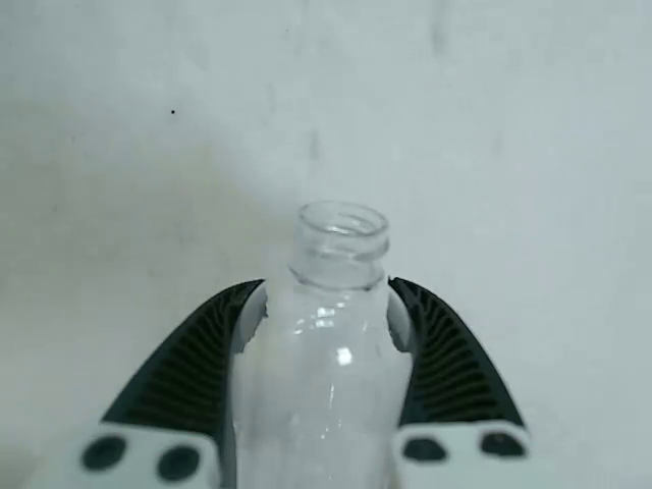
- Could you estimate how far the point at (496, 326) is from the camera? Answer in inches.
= 6.7
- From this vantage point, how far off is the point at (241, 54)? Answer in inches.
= 5.5
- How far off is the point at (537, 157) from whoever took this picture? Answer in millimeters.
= 153
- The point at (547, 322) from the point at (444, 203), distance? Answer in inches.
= 2.4
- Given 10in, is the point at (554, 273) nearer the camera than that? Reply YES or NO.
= YES
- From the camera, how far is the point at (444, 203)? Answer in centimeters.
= 15.6
